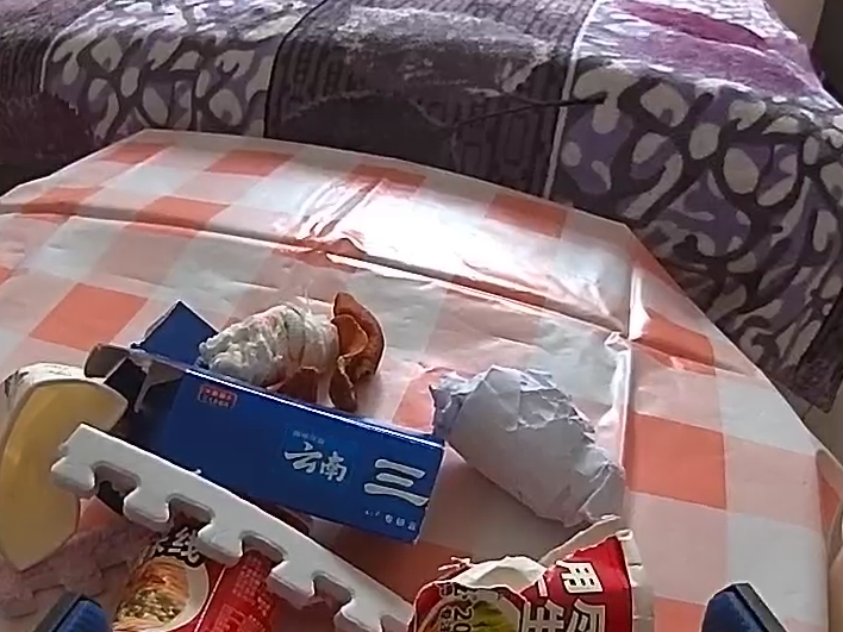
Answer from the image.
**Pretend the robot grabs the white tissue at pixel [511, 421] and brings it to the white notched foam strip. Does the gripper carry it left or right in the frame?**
Left

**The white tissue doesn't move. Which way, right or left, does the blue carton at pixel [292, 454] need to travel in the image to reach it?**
Right

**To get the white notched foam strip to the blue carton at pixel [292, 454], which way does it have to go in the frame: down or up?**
Up

